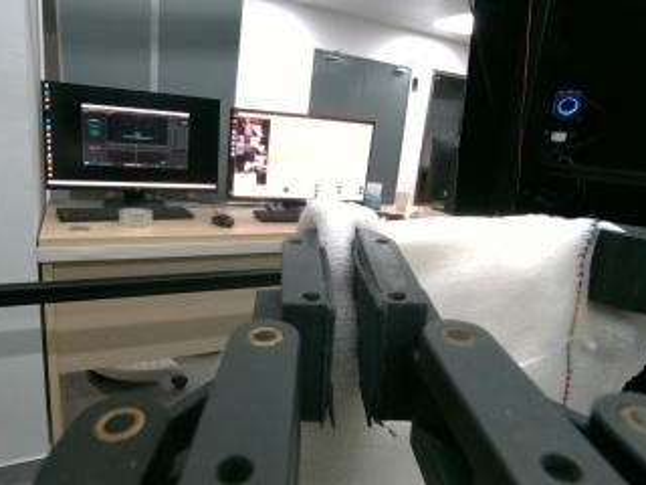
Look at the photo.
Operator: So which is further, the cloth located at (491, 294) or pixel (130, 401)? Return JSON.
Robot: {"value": "cloth located at (491, 294)"}
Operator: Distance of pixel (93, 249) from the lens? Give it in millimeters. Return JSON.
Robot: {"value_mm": 1149}
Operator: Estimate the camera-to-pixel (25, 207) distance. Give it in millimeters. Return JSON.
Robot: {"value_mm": 1055}
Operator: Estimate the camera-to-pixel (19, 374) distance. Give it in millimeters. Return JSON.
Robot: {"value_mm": 1147}
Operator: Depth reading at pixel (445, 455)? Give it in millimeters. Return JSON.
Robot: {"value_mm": 68}
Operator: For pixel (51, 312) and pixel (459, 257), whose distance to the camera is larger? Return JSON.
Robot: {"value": "pixel (51, 312)"}
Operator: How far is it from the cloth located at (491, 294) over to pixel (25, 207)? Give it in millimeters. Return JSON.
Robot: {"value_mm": 1233}
